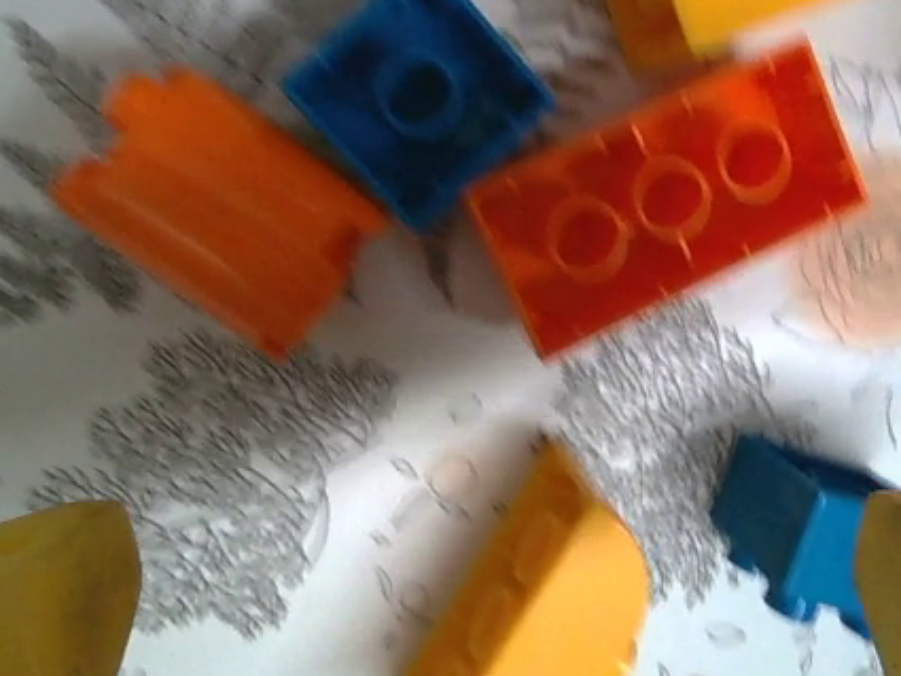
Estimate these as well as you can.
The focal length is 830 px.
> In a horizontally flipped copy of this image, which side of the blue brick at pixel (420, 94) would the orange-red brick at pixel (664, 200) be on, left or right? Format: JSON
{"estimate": "left"}
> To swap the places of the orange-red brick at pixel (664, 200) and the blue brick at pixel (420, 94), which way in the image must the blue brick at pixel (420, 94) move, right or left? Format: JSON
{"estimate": "right"}
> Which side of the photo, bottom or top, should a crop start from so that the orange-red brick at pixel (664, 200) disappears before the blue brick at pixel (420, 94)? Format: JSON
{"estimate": "bottom"}
